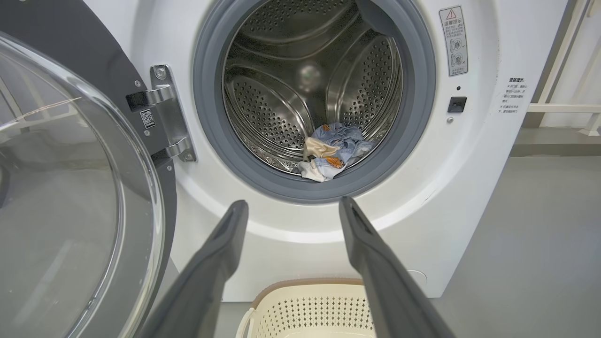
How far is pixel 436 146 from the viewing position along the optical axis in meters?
0.335

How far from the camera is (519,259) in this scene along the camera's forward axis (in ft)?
1.940

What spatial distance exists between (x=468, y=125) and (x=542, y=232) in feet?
2.224

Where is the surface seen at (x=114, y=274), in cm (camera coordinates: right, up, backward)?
(-18.8, -11.5, -22.8)

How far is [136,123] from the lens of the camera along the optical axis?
248mm

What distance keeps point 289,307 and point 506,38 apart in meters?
0.551

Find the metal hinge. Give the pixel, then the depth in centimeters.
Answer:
(165, 112), 29.0 centimeters

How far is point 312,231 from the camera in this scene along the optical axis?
0.425 meters

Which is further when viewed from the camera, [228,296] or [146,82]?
[228,296]

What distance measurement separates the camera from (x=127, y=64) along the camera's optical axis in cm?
23.1

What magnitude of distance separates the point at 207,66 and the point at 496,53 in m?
0.345

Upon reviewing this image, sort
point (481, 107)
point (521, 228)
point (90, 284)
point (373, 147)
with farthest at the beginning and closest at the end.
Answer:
point (521, 228) → point (373, 147) → point (481, 107) → point (90, 284)

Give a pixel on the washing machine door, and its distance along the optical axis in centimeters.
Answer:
(101, 80), 20.6 centimeters

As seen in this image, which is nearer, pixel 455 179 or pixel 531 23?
pixel 531 23

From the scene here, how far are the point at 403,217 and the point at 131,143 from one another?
38.8 centimetres

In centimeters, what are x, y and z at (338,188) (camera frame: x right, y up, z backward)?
(6.8, -4.4, -38.6)

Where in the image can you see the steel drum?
(277, 108)

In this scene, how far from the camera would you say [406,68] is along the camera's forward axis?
0.295 metres

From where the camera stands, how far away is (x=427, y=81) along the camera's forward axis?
0.288 m

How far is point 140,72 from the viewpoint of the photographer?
27.4 cm
